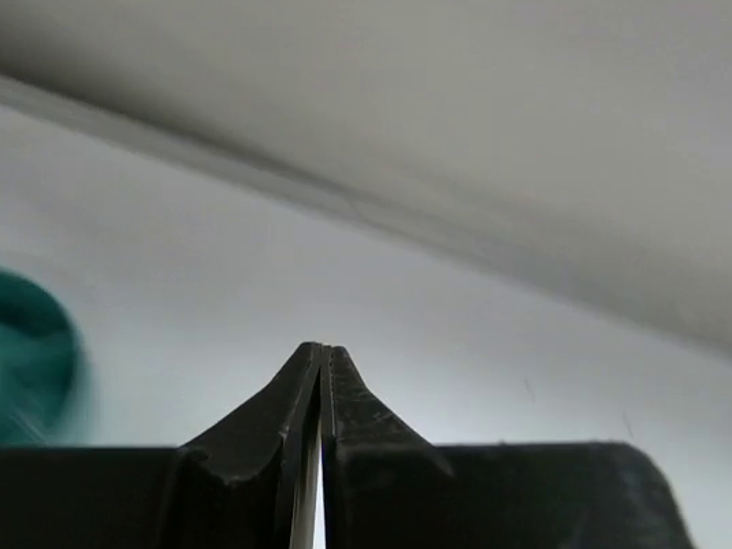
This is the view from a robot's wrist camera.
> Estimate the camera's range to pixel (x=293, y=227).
20.6 inches
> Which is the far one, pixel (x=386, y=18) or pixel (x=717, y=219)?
Pixel (x=717, y=219)
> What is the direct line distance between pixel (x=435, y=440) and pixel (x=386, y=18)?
13.2 inches
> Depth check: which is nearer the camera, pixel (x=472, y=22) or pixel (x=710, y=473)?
Pixel (x=472, y=22)
